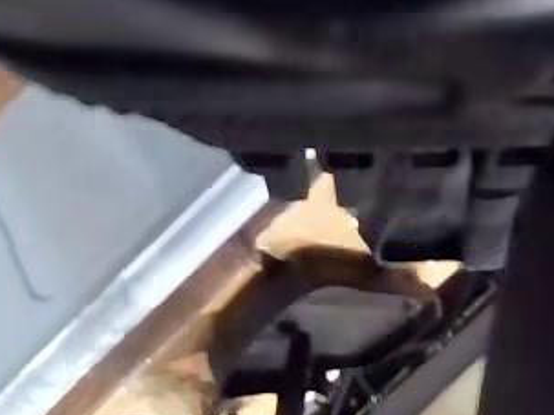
> For this image, determine the depth of pixel column 465, row 169.
8.5 cm
> What is the depth value of pixel column 536, row 106?
5.1 cm
> How far does pixel column 90, row 117 lie from the point of view of this shot?
45.4 cm
